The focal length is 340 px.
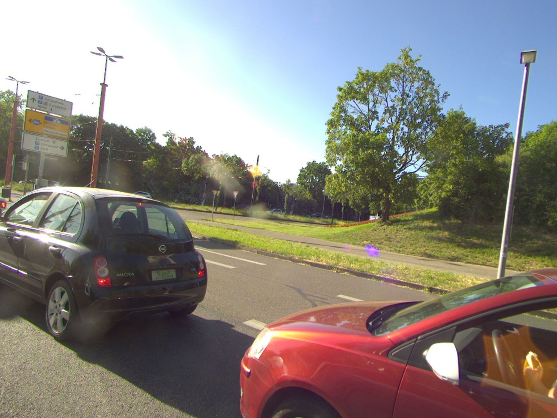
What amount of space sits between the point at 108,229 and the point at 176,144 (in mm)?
77508

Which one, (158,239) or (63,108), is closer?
(158,239)

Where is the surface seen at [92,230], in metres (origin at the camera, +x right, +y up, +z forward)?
(-1.89, -0.21, 3.63)

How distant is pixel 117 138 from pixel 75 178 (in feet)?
40.8

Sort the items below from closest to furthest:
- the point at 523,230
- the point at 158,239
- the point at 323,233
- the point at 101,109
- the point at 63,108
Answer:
the point at 158,239
the point at 523,230
the point at 63,108
the point at 323,233
the point at 101,109

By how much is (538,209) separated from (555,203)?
90 cm

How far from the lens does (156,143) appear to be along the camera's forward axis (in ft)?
255

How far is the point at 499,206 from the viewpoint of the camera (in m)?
18.7

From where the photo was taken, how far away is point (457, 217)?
20.9 meters

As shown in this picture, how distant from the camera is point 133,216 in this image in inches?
193

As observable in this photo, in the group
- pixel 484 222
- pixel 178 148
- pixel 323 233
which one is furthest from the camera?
pixel 178 148

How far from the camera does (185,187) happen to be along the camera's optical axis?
75.7 meters

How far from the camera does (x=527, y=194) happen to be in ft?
59.0

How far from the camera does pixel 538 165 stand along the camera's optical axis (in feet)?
60.4

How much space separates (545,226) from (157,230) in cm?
1993

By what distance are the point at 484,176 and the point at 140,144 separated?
6769cm

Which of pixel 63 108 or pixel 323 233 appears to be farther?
pixel 323 233

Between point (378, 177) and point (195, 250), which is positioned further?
point (378, 177)

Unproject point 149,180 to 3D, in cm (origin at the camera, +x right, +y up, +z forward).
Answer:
(-2693, 560, 7397)

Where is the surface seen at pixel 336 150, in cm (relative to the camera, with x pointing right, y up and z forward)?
(367, 353, 2149)

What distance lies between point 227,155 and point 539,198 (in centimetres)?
3708

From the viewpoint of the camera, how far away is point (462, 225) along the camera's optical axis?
19587mm

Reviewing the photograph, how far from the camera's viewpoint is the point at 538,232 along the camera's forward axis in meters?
16.9
